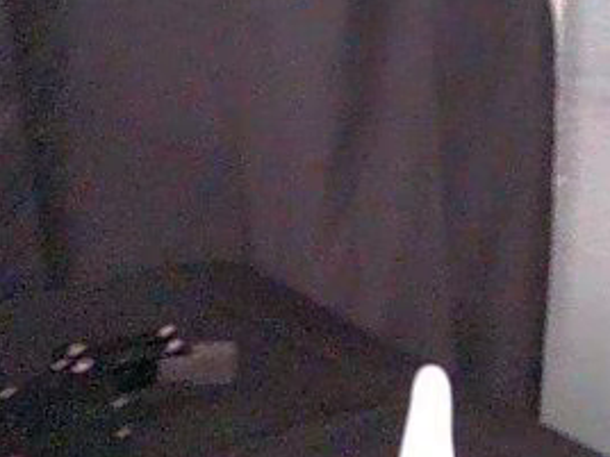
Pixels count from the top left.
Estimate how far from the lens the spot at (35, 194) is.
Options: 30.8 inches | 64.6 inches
30.8 inches
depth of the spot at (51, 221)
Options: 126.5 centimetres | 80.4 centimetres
80.4 centimetres
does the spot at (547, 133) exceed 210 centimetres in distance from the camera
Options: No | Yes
No
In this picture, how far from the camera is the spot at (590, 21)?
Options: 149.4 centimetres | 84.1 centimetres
84.1 centimetres
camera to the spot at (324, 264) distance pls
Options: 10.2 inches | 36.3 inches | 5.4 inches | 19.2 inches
36.3 inches
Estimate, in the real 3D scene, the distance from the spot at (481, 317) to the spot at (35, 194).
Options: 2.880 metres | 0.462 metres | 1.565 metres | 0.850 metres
0.462 metres
